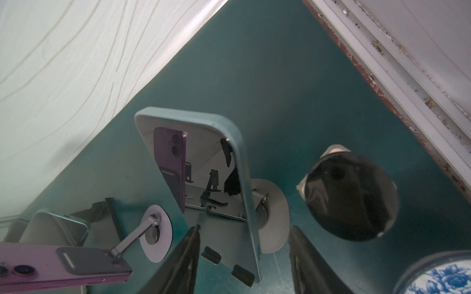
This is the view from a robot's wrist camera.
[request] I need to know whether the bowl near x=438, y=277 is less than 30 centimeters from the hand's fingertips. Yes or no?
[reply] Yes.
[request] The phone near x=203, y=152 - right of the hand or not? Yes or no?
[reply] No.
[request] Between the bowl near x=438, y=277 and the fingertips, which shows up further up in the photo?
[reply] The fingertips.
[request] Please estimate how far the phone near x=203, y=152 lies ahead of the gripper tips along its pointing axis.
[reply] Approximately 0.7 centimeters.
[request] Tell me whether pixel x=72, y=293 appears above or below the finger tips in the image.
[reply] Below.
